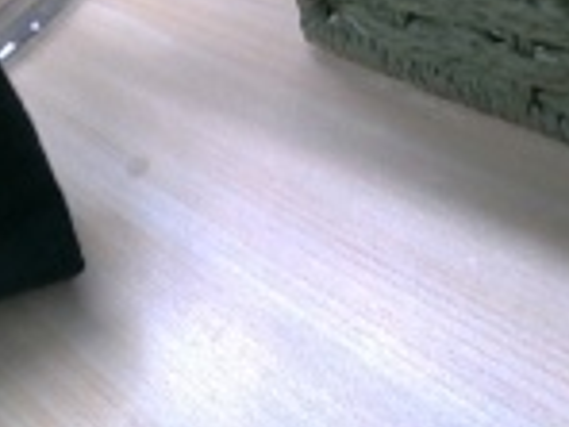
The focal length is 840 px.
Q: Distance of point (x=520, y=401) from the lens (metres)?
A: Approx. 0.143 m
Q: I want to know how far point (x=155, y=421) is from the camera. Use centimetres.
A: Approx. 15.7 cm
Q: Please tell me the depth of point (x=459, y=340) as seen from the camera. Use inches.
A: Approx. 6.0 in
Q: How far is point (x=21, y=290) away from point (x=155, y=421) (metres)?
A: Approx. 0.037 m
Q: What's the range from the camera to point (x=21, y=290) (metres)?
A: Approx. 0.160 m
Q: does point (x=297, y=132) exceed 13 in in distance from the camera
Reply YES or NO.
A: NO
